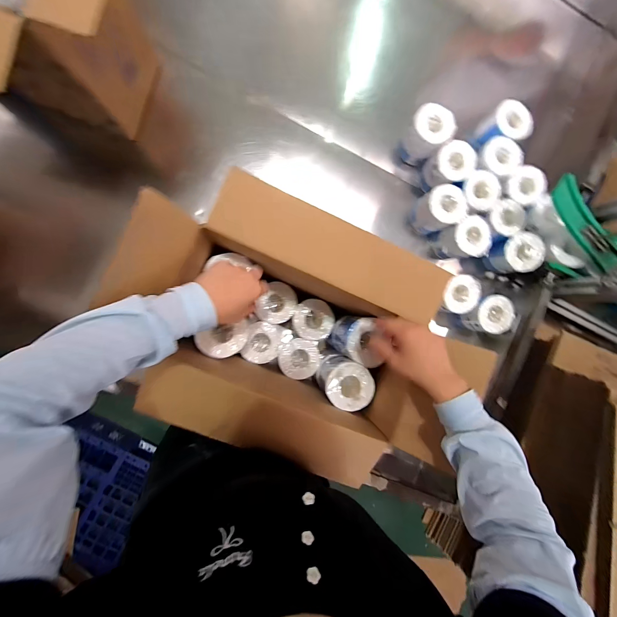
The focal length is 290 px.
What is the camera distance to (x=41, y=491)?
7.45 inches

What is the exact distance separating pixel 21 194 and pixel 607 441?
1.38m

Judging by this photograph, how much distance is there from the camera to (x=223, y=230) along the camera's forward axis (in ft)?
1.45

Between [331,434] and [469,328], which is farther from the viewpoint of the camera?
[469,328]

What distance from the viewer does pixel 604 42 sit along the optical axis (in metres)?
0.82

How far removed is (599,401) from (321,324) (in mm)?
524

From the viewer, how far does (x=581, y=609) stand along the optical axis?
0.814 feet

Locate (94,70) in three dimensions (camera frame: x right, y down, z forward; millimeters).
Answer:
(-392, -437, 529)

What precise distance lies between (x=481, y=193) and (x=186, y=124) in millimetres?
761

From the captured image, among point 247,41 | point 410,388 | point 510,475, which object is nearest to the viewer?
point 510,475

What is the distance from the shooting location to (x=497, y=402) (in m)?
0.69

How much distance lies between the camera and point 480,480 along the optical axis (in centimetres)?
35.0

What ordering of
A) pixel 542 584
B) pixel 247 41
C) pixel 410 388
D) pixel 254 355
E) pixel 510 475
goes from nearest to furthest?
pixel 542 584
pixel 510 475
pixel 410 388
pixel 254 355
pixel 247 41

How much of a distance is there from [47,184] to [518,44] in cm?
162.2

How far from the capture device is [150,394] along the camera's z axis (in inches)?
16.47

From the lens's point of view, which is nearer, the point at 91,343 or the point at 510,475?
the point at 91,343

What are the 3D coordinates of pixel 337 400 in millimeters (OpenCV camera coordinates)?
(56, 176, 554)

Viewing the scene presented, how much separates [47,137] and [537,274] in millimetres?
1371

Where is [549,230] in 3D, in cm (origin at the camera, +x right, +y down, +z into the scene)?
(61.4, -20.0, 73.6)

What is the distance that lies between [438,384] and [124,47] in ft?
2.77

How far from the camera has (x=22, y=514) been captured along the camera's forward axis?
6.89 inches

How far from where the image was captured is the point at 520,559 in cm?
28.3

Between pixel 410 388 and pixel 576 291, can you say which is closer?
pixel 410 388
